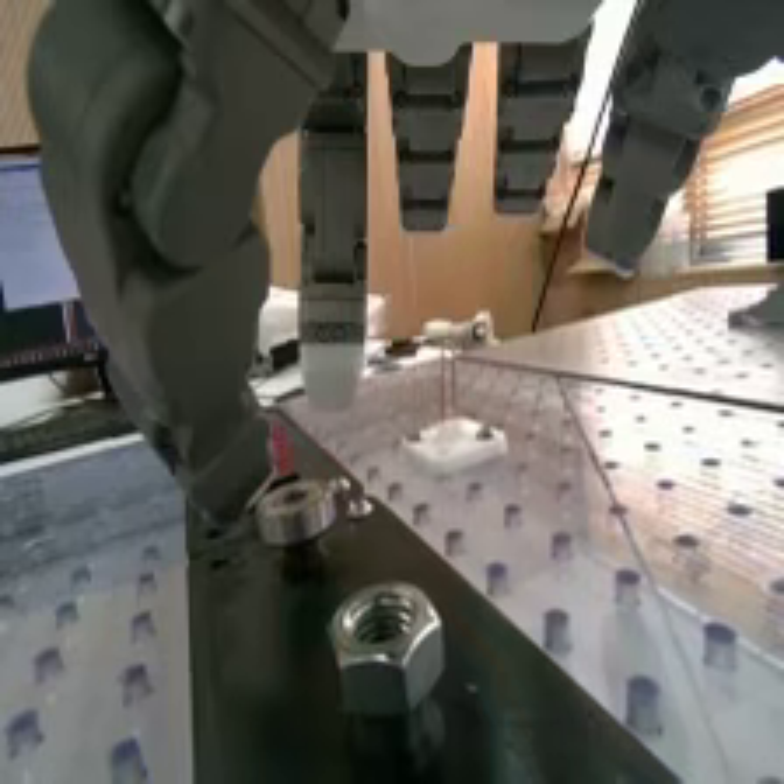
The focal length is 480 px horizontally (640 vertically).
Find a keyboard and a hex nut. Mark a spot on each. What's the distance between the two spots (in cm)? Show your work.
Keyboard: at (85, 421), depth ≈ 81.4 cm
Hex nut: at (404, 659), depth ≈ 7.7 cm
Gap in the image plane ≈ 53.4 cm
Depth gap = 81.4 - 7.7 = 73.7 cm
Total distance = √(gap in the image plane² + depth gap²) = √(53.4² + 73.7²) = 91.0 cm
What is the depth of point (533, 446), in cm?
22.6
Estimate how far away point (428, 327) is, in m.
2.75
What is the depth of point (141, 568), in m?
0.18
